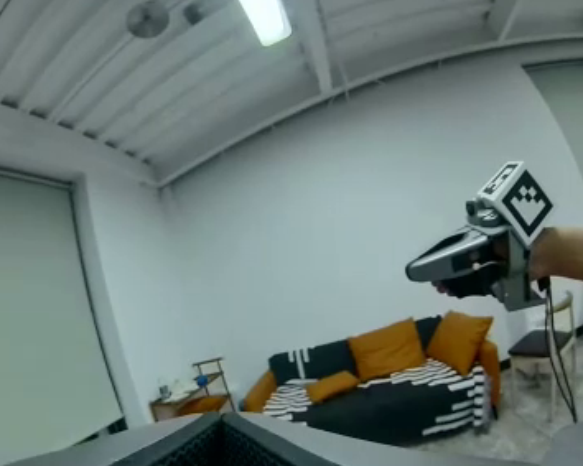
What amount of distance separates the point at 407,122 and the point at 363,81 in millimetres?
509

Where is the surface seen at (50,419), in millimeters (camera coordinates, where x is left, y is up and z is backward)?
(1328, -1031, -706)

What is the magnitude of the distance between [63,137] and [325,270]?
2.379 metres

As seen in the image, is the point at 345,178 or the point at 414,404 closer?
the point at 414,404

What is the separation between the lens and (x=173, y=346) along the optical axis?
1.795 metres

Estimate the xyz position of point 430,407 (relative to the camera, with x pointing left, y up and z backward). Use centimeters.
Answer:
(-91.3, -96.6, -126.3)

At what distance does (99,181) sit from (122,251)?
0.659 m

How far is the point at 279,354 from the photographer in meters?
2.107

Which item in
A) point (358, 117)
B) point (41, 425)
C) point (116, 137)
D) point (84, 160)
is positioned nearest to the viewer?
point (41, 425)

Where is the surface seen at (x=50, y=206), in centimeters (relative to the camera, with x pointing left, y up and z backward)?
(174.6, 31.2, -133.0)

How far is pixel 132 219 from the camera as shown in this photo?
194.4 centimetres

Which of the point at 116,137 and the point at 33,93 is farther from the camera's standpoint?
the point at 116,137

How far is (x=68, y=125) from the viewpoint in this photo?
144.3 cm

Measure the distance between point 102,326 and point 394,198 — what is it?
2.527m

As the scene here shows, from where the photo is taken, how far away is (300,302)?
2.184m

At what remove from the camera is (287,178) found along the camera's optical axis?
237.1cm

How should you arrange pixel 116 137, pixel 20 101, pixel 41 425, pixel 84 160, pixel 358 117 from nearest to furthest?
pixel 41 425 < pixel 20 101 < pixel 84 160 < pixel 116 137 < pixel 358 117

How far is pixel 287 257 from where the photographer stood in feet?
7.434

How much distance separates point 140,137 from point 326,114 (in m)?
1.713

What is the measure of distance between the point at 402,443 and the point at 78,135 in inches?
127.48

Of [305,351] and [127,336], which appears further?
[305,351]

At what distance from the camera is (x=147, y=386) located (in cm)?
134.4

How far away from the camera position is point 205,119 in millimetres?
2217
